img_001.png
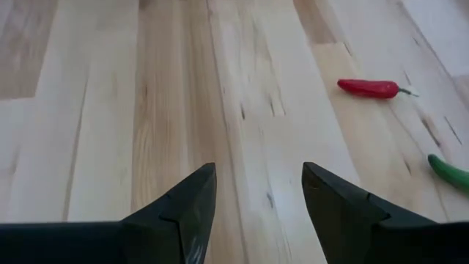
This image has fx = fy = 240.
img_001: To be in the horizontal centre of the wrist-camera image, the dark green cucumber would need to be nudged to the left.
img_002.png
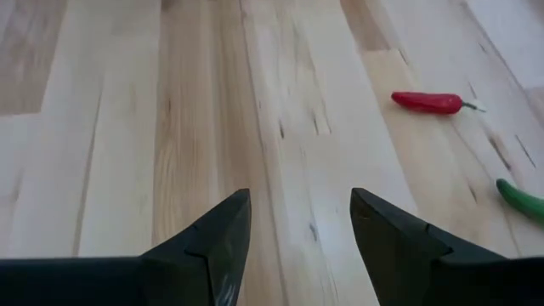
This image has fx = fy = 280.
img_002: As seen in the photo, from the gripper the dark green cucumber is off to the right.
